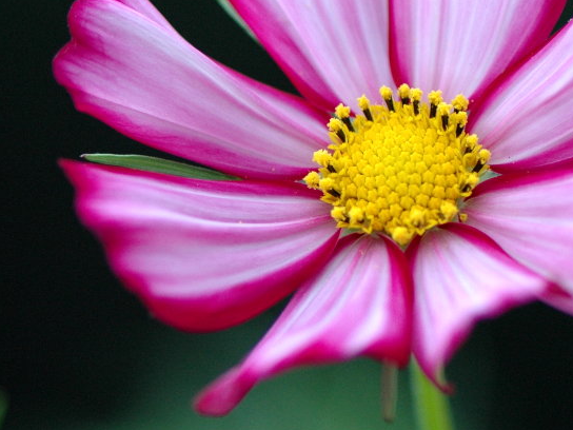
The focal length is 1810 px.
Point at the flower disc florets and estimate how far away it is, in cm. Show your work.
Pixel: (399, 164)
Endpoints: (309, 186), (477, 137)
Apparent size = √((477 - 309)² + (186 - 137)²) = 175 px
Real size ≈ 1.7 cm
Depth = focal length · real size / apparent size = 1810 · 1.7 / 175 = 17.6 cm
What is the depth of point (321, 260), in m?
0.17
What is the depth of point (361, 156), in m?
0.18
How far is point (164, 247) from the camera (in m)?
0.16
